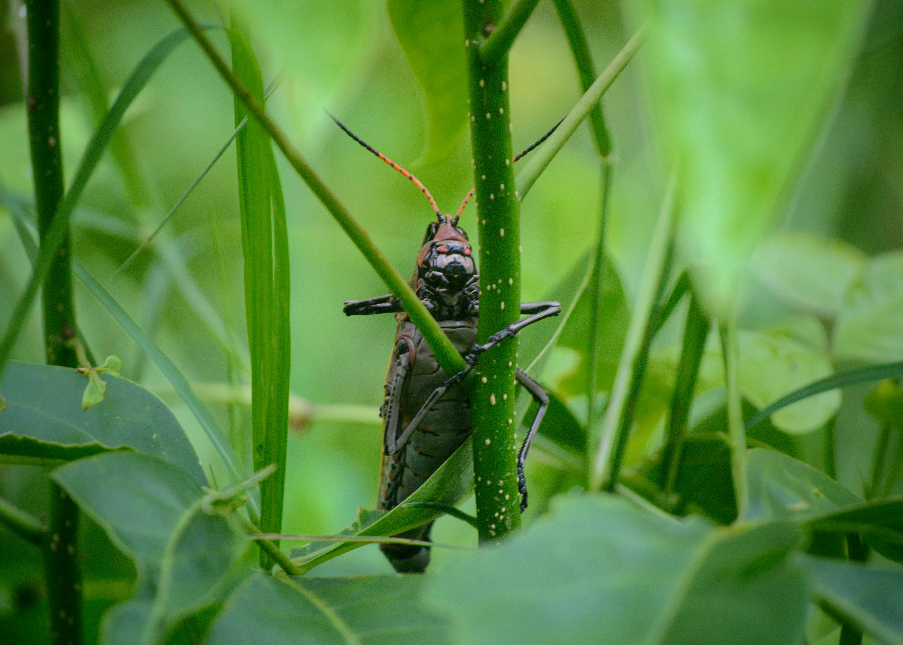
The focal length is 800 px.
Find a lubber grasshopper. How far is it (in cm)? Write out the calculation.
Location: (420, 373)
Opposite edges: (420, 568), (470, 193)
Span in the image = √((470 - 420)² + (568 - 193)²) = 378 px
True span ≈ 6.4 cm
Depth = focal length × true span / span in the image = 800 × 6.4 / 378 = 13.5 cm
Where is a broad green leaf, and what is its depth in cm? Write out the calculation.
Location: (402, 515)
Opposite edges: (299, 566), (472, 470)
Span in the image = √((472 - 299)² + (566 - 470)²) = 198 px
True span ≈ 2.6 cm
Depth = focal length × true span / span in the image = 800 × 2.6 / 198 = 10.5 cm
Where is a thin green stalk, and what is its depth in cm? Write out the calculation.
Location: (632, 343)
Opposite edges: (594, 489), (673, 183)
Span in the image = √((673 - 594)² + (489 - 183)²) = 316 px
True span ≈ 5.2 cm
Depth = focal length × true span / span in the image = 800 × 5.2 / 316 = 13.2 cm
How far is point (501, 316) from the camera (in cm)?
9.7
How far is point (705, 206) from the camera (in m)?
0.06
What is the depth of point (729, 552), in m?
0.07
